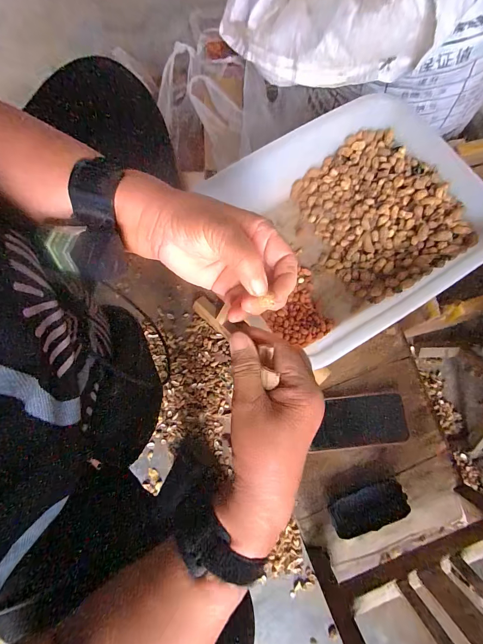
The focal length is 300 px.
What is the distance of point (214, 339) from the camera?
791 millimetres

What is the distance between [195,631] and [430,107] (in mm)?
811

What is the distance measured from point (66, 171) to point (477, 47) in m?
0.636

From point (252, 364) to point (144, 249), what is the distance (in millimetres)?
137

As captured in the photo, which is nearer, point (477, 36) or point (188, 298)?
point (477, 36)

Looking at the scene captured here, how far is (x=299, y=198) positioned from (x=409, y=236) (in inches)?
7.07

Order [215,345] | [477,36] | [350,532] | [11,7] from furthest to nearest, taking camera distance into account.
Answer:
[11,7] > [215,345] > [477,36] > [350,532]

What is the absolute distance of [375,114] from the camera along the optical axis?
1.546ft

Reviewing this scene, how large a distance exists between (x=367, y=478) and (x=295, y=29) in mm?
695

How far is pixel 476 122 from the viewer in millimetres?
762

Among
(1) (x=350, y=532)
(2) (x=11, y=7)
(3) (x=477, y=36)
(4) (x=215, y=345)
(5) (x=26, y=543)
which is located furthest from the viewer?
(2) (x=11, y=7)

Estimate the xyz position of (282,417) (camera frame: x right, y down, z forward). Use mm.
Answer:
(28, 67, 209)

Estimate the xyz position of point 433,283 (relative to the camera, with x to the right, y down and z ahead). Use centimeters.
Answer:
(25.3, -5.0, 40.8)

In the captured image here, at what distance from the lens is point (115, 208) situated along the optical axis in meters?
0.236

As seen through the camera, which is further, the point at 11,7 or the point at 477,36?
the point at 11,7

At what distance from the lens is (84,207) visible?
24.0cm

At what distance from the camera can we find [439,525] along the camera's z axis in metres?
0.444

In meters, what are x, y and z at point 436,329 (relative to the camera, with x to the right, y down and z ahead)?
(0.509, 0.020, 0.804)

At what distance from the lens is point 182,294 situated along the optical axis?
81.4 cm

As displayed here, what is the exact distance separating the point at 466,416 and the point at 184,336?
739 millimetres

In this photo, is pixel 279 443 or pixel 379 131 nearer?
pixel 279 443

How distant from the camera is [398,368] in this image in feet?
1.615

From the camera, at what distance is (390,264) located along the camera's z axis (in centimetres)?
45.9
